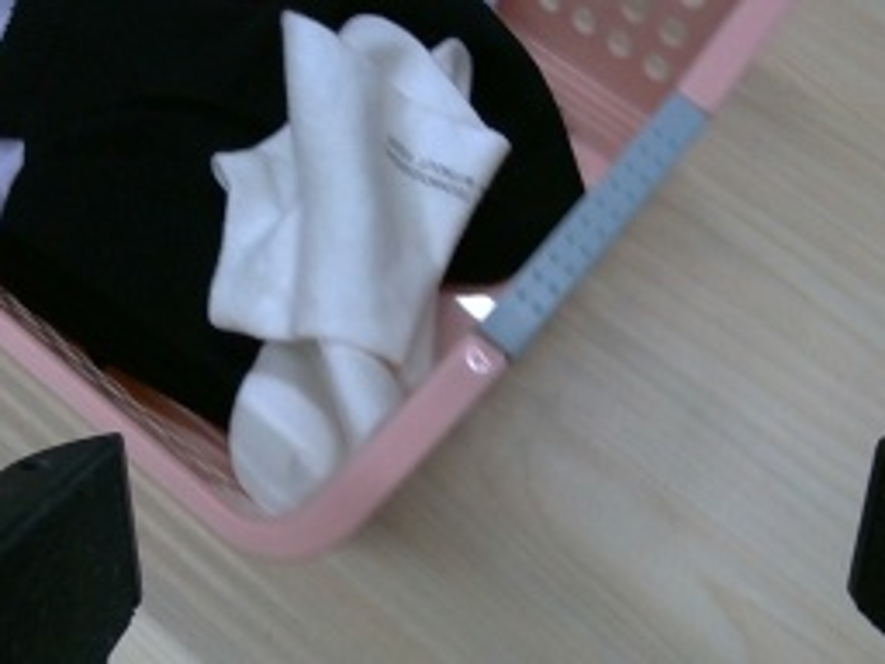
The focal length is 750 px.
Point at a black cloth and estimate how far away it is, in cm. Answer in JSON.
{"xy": [119, 191], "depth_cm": 22.4}
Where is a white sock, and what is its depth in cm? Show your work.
Pixel: (364, 243)
Endpoints: (225, 226), (433, 301)
Size in the image = √((433 − 225)² + (301 − 226)²) = 221 px
Actual size ≈ 6.5 cm
Depth = focal length × actual size / size in the image = 750 × 6.5 / 221 = 22.1 cm
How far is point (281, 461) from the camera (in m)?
0.207
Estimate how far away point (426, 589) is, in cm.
22.6
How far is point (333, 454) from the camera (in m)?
0.210
